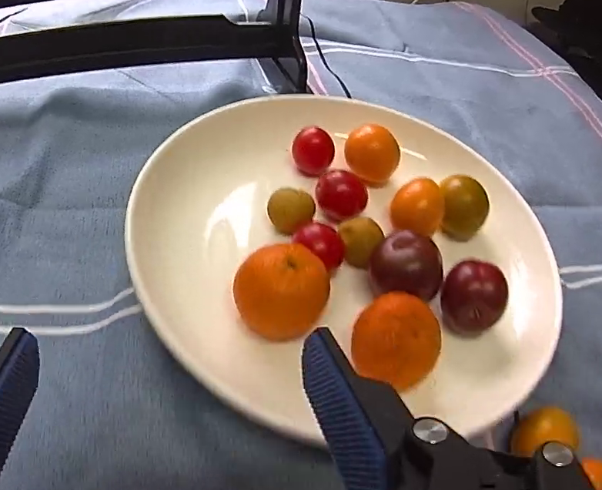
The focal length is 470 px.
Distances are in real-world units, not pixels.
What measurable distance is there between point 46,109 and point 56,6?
0.23 m

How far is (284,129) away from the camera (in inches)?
12.98

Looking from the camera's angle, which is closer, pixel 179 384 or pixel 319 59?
pixel 179 384

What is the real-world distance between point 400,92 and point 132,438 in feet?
1.25

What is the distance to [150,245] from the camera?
0.23 meters

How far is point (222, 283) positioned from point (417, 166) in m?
0.17

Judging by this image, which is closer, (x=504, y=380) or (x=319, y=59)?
(x=504, y=380)

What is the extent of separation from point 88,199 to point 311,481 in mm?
216

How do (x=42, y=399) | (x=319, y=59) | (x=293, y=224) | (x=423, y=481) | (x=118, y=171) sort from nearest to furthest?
(x=423, y=481), (x=42, y=399), (x=293, y=224), (x=118, y=171), (x=319, y=59)

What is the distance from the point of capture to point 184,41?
0.36 metres

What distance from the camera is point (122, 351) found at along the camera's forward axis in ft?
0.69

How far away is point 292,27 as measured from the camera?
36.5cm

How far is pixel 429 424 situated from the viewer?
0.09 meters

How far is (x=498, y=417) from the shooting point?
0.617ft

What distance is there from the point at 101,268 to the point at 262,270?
10.0cm

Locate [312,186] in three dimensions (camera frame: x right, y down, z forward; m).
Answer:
(0.008, -0.038, 0.311)

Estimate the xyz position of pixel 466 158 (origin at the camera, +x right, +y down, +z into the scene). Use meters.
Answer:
(0.124, -0.059, 0.328)

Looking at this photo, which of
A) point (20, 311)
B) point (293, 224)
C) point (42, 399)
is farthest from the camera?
point (293, 224)

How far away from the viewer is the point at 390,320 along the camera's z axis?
0.20m

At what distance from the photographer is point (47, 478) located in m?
0.16

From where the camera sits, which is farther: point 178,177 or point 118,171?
point 118,171

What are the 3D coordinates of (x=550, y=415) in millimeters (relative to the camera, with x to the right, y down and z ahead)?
(128, 82, 200)

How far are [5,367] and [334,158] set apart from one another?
0.892ft
